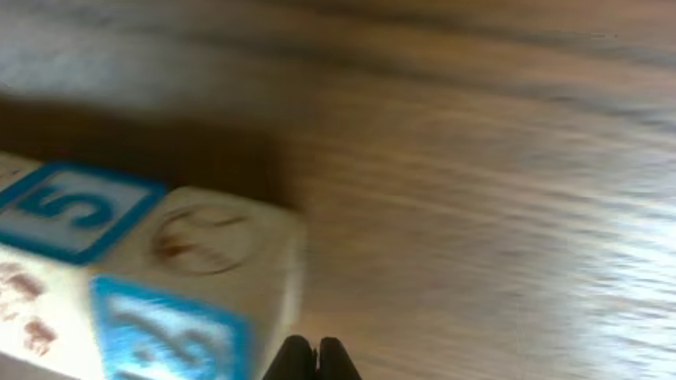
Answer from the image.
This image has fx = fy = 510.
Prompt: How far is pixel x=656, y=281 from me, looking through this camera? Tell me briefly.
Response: The photo places pixel x=656, y=281 at a depth of 0.095 m.

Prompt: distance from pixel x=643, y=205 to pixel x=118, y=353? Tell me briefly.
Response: Going straight from pixel x=643, y=205 to pixel x=118, y=353 covers 0.096 m.

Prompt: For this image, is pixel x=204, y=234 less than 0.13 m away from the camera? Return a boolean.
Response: true

